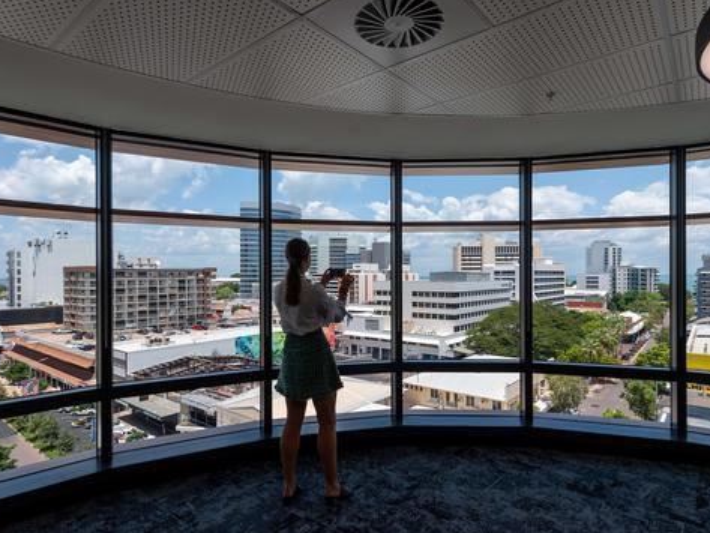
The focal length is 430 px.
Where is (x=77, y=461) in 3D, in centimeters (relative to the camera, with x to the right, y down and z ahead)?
(-198, 140, 314)

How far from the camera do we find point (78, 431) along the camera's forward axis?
3199 mm

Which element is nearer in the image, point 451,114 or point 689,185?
point 451,114

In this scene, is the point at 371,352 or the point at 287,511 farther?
the point at 371,352

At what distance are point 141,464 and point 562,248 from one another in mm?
3856

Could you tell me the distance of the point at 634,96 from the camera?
2.53 meters

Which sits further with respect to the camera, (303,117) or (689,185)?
(689,185)

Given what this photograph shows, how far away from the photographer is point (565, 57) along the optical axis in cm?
212

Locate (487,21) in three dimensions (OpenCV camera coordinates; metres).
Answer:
(0.57, -1.05, 1.84)

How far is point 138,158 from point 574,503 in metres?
3.98

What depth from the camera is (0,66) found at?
7.47 ft

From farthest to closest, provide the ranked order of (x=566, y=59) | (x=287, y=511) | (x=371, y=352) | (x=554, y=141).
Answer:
1. (x=371, y=352)
2. (x=554, y=141)
3. (x=287, y=511)
4. (x=566, y=59)

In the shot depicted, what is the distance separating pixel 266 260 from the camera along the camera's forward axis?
3.76 m

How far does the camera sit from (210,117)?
2965 millimetres

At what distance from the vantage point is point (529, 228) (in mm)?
3908

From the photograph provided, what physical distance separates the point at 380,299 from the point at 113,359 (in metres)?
2.24

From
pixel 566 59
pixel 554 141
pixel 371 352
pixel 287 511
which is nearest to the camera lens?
pixel 566 59

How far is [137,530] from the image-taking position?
8.26ft

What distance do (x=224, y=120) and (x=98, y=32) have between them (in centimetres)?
111

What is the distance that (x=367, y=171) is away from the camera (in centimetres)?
406

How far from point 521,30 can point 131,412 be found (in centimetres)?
358

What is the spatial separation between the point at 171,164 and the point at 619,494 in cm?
410

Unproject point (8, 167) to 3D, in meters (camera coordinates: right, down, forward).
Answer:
(-2.31, -0.66, 2.94)
